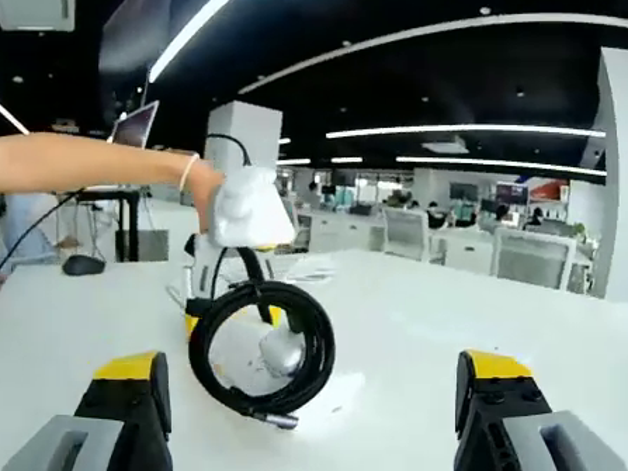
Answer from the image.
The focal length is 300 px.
Prompt: how far is it pixel column 252, row 27 to pixel column 344, row 442
[feet] A rough figure will do. Use a full sentence.
Response: The segment joining pixel column 252, row 27 and pixel column 344, row 442 has a length of 12 feet.

Prompt: Of pixel column 314, row 391 and pixel column 344, row 156, is the latter farther from the camera? (yes/no)
Response: Yes

Prompt: Of pixel column 394, row 385 and pixel column 304, row 40, which one is farther from the camera? Use a full sentence.
Response: Of pixel column 304, row 40 and pixel column 394, row 385, the one sitting further away is pixel column 304, row 40.

Prompt: By what amount is pixel column 292, row 16 deeper than pixel column 344, row 442 (feet)? A rough figure will do. Use a full sentence.
Response: The extra depth of pixel column 292, row 16 over pixel column 344, row 442 is 7 feet.

Prompt: So how far away from us is pixel column 252, row 27 in this picture (feet)? A rough figure will do. Use a full sentence.
Response: Along the camera's viewing axis, pixel column 252, row 27 is 9 feet out.

